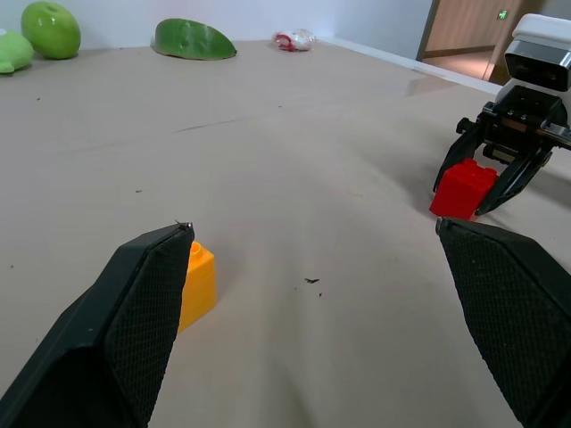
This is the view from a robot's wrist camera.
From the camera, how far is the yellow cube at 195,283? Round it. roughly 0.17 metres
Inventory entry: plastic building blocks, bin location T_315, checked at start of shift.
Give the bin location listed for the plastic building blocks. The bin location listed is T_315.
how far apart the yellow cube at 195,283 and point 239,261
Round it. roughly 0.05 metres
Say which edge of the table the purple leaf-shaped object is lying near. The leaf-shaped object is green, not purple, and it lies near the far edge of the table.
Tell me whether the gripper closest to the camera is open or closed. It is open.
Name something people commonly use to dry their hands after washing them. A towel
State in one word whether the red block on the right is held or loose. Held
